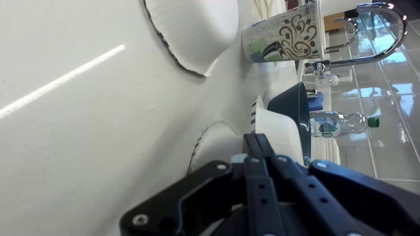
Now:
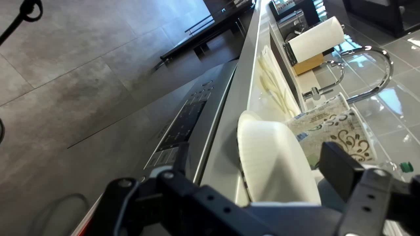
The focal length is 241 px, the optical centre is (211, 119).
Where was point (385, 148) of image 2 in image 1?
[365, 110]
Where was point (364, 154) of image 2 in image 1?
[309, 43]
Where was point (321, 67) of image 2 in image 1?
[339, 31]
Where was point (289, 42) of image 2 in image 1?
out of view
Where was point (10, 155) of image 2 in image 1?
out of view
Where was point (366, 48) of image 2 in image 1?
[386, 6]
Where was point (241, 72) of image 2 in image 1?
out of view
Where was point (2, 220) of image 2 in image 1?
out of view
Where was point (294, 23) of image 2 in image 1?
out of view
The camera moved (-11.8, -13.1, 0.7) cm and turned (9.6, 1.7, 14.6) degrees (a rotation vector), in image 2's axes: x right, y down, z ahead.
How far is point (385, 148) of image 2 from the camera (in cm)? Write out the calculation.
Match in image 1: (365, 110)
Lens distortion: small
Without the rotation = (365, 110) rotated by (-9.6, -1.7, -14.6) degrees = (352, 113)
Parallax in y = 113 - 148 = -35 px
Pixels from centre = 113 - 119 = -6 px
Depth = (focal length * move down - pixels from centre * move ahead) / parallax = (241 * (-13.1) - (-6) * 0.7) / (-35) = (-3157.1 - (-4.2)) / (-35) = -3152.9 / (-35) = 90.1 cm
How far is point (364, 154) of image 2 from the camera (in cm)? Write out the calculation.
Match in image 1: (309, 43)
Lens distortion: small
Without the rotation = (309, 43) rotated by (-9.6, -1.7, -14.6) degrees = (281, 66)
Parallax in y = 66 - 154 = -88 px
Pixels from centre = 66 - 119 = -53 px
Depth = (focal length * move down - pixels from centre * move ahead) / parallax = (241 * (-13.1) - (-53) * 0.7) / (-88) = (-3157.1 - (-37.1)) / (-88) = -3120 / (-88) = 35.5 cm
